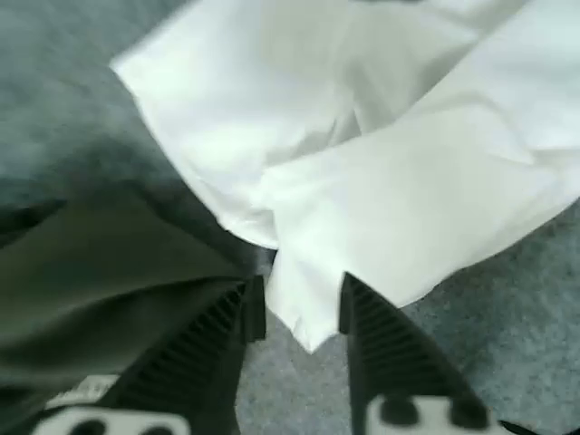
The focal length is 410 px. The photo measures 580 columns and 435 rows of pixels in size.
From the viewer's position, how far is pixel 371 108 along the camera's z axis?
0.205 metres

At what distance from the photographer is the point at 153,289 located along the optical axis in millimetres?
174

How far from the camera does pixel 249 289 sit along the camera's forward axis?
0.124 m

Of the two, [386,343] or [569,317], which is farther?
[569,317]

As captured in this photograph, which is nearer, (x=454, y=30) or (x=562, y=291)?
(x=454, y=30)

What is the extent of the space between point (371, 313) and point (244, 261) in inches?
5.16

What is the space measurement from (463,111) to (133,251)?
16.4 centimetres

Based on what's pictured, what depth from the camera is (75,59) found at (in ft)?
0.682

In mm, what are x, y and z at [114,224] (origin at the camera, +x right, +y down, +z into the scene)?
(-76, 2, 179)

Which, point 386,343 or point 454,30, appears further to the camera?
point 454,30

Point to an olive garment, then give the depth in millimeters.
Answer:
[110,273], 166 millimeters

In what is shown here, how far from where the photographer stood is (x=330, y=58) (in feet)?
0.662

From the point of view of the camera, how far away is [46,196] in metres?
0.227

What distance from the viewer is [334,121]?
207mm

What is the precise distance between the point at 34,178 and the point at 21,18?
0.266 feet

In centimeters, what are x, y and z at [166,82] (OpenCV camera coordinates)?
(-6.2, -7.0, 20.9)

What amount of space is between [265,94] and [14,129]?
0.135 meters

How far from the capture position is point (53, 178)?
0.224 metres
